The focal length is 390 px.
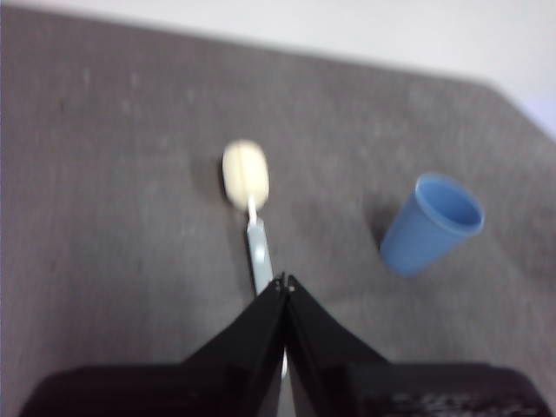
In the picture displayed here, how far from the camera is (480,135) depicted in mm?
853

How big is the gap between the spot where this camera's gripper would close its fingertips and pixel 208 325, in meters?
0.25

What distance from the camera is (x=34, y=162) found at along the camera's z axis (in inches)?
16.82

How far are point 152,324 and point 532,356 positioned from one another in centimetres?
42.8

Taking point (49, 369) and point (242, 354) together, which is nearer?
point (242, 354)

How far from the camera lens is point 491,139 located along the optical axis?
85.7cm

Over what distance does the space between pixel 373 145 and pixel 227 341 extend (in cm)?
63.6

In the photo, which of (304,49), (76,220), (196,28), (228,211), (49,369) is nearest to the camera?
(49,369)

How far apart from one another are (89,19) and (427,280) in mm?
666

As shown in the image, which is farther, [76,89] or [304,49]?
[304,49]

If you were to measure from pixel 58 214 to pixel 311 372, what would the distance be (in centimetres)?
38.8

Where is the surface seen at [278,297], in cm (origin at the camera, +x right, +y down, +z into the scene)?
(-0.2, 2.5, 11.2)

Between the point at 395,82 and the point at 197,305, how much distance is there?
0.74 m

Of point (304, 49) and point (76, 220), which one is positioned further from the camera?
point (304, 49)

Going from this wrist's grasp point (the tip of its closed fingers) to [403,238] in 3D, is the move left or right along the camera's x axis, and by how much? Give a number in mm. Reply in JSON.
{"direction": "right", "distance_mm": 135}

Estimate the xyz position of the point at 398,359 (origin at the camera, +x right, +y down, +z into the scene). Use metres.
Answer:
(0.115, 0.153, 0.403)

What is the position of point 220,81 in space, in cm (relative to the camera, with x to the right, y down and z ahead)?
(-10.8, -21.5, 66.5)

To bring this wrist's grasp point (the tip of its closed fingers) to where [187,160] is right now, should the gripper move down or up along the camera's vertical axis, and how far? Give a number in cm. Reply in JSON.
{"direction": "up", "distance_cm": 9.0}

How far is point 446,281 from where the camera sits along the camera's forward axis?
505 millimetres

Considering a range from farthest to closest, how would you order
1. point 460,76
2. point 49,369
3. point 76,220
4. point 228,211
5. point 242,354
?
point 460,76 > point 228,211 > point 76,220 > point 49,369 > point 242,354

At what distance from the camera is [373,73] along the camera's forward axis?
0.90m

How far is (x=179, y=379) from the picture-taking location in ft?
0.18

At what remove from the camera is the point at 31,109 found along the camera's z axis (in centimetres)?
47.8

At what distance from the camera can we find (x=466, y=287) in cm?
51.0

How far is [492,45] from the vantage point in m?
1.01

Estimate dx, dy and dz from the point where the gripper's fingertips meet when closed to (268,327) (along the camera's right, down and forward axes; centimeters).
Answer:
(-0.4, 0.2, -3.7)

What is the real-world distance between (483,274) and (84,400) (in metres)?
0.57
